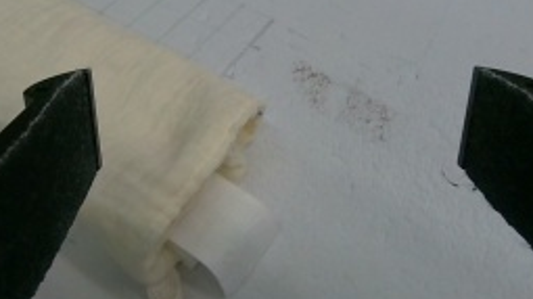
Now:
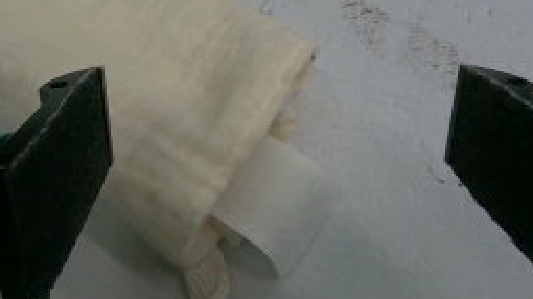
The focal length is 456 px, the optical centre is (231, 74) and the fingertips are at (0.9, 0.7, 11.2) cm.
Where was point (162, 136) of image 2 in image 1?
[131, 174]
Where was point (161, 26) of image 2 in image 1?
[138, 87]
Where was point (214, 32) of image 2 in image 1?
[180, 92]
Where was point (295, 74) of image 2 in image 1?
[241, 126]
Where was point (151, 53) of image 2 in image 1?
[128, 109]
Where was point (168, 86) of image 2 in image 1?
[139, 136]
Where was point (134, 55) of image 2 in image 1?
[114, 110]
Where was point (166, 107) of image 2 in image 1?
[136, 152]
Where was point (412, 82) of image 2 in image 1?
[348, 134]
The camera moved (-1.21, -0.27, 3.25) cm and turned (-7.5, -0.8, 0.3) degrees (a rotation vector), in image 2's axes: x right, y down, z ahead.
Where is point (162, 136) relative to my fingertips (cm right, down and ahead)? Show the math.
In image 1: (131, 174)
Lens distortion: small
With the camera's turn undone = (131, 174) rotated by (7.5, 0.8, -0.3) degrees = (140, 113)
Parallax in y = 113 - 136 = -23 px
Pixels from centre = 113 - 74 = 39 px
Depth = (focal length * move down - pixels from centre * move ahead) / parallax = (456 * (-0.27) - 39 * 3.25) / (-23) = (-123.12 - 126.75) / (-23) = -249.87 / (-23) = 10.9 cm
Right of the camera = (x - centre x) * depth / focal length = (162 - 231) * 10.9 / 456 = -1.6 cm
Down from the camera = (y - centre y) * depth / focal length = (136 - 74) * 10.9 / 456 = 1.5 cm
Offset = (right, down, depth) - fingertips = (-1.6, 1.5, 10.9) - (0.9, 0.7, 11.2) = (-2.5, 0.8, -0.3) cm
Between the fingers? maybe
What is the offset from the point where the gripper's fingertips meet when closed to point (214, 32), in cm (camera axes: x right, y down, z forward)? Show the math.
In image 1: (180, 92)
Lens distortion: small
With the camera's turn undone = (180, 92) rotated by (7.5, 0.8, -0.3) degrees = (186, 32)
Parallax in x = 186 - 214 = -28 px
Pixels from centre = 186 - 231 = -45 px
Depth = (focal length * move right - pixels from centre * move ahead) / parallax = (456 * (-1.21) - (-45) * 3.25) / (-28) = (-551.76 - (-146.25)) / (-28) = -405.51 / (-28) = 14.5 cm
Right of the camera = (x - centre x) * depth / focal length = (214 - 231) * 14.5 / 456 = -0.5 cm
Down from the camera = (y - centre y) * depth / focal length = (32 - 74) * 14.5 / 456 = -1.3 cm
Offset = (right, down, depth) - fingertips = (-0.5, -1.3, 14.5) - (0.9, 0.7, 11.2) = (-1.4, -2.0, 3.3) cm
Between the fingers? no
